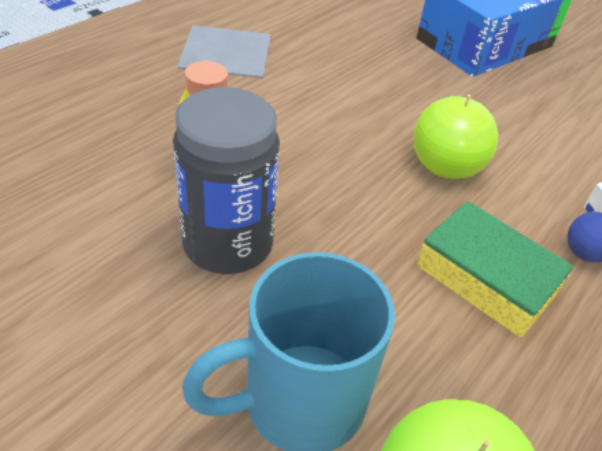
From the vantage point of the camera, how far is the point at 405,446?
290 millimetres

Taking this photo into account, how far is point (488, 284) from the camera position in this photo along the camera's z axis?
41.1cm

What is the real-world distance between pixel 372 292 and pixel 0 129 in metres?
0.369

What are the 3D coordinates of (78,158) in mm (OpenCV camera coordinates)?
(-180, -54, 511)

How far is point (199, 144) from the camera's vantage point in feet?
1.169

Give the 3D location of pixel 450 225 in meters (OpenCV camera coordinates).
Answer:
(0.110, 0.000, 0.445)

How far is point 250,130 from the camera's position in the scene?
364 mm

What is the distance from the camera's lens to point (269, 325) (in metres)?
0.359

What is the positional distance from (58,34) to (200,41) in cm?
14.1

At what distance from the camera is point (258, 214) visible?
0.400 m

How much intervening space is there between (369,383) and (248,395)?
0.072m

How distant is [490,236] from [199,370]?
0.242 metres

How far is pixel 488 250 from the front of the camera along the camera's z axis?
16.95 inches

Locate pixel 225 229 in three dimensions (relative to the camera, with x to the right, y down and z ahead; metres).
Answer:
(-0.048, 0.003, 0.399)

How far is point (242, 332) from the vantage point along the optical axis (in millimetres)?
405

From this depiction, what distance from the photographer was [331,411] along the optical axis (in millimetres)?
314
